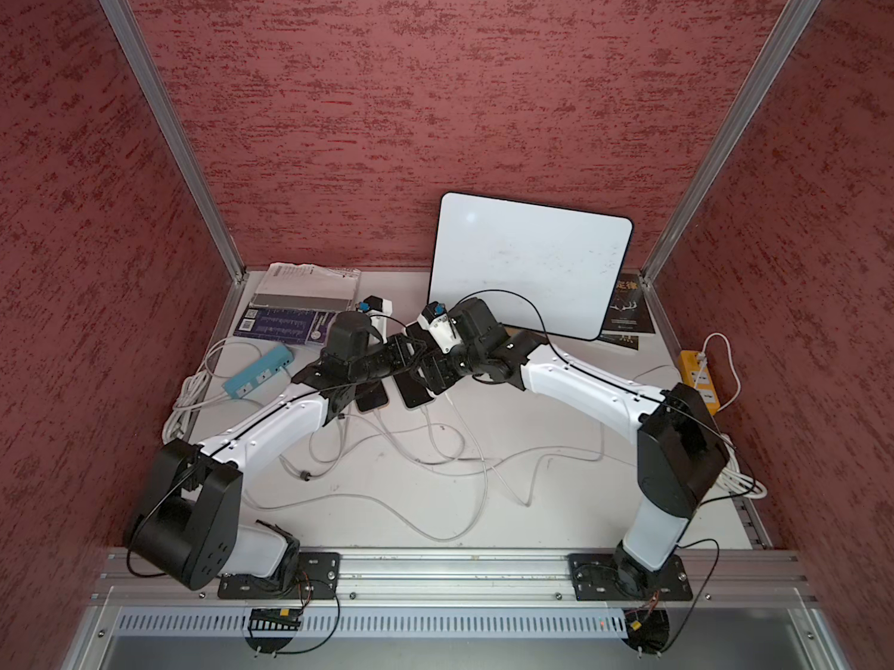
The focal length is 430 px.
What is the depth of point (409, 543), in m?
0.793
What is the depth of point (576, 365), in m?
0.572
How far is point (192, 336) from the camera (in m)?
1.051
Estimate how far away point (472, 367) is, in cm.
73.2
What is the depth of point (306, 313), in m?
1.094
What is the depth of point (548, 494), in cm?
86.3
